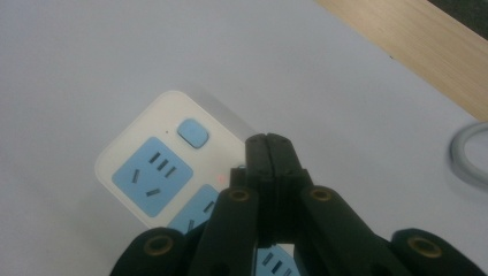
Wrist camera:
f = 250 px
Question: If the wooden strip at [441, 50] were nudged slightly to the right from the camera's view, would the wooden strip at [441, 50] and the blue button at [192, 131] end up further apart or closer together?
A: further apart
B: closer together
Answer: A

Question: Which side of the photo is the wooden strip at [441, 50] not on, left or right?
A: right
B: left
Answer: B

Question: Sweeping your eyes across from the left edge, would the power strip at [165, 163] be seen after or before the midpoint?
A: after
B: before
Answer: B

Question: If you ran np.flipud on the photo, which side would the power strip at [165, 163] appear on, right or left?
A: right
B: left
Answer: B

